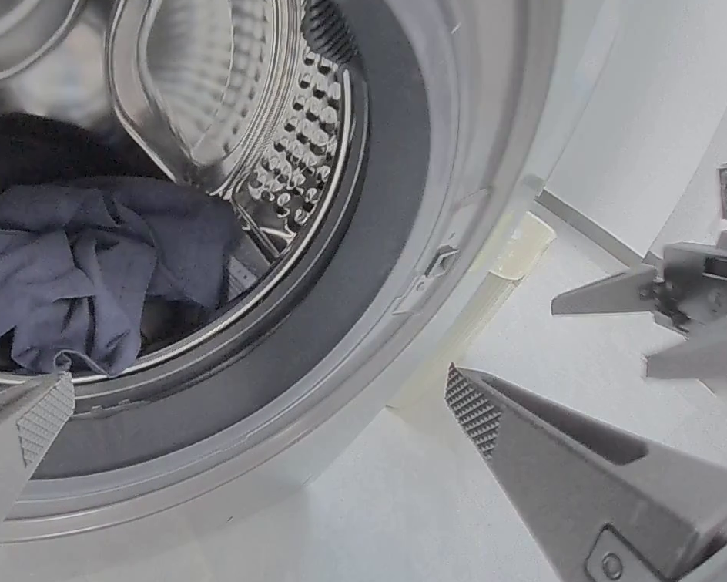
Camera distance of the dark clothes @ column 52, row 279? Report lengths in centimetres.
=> 23.5
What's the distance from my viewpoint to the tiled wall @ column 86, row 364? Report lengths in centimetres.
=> not visible
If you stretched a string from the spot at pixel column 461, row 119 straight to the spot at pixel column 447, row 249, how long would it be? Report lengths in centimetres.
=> 10.4
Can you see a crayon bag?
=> no
